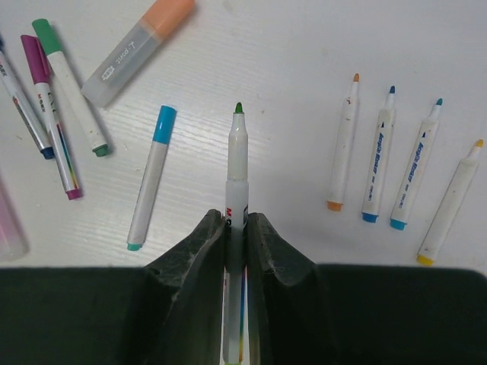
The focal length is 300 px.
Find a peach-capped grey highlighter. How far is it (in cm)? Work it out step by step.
Location: (138, 49)
Endpoints: (125, 36), (149, 57)
Size in the image = sqrt((149 - 125)^2 + (57 - 36)^2) = 32 px
Actual size ≈ 2.4 cm
Depth = focal length * actual size / size in the image = 300 * 2.4 / 32 = 22.5 cm
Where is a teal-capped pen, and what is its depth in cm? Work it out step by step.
Location: (150, 179)
Endpoints: (133, 250), (169, 106)
Size in the image = sqrt((169 - 133)^2 + (250 - 106)^2) = 148 px
Actual size ≈ 12.4 cm
Depth = focal length * actual size / size in the image = 300 * 12.4 / 148 = 25.1 cm
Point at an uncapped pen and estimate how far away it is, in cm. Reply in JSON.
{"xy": [237, 160], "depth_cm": 13.0}
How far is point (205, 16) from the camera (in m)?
0.25
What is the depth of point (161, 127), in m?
0.24
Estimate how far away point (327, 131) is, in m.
0.25
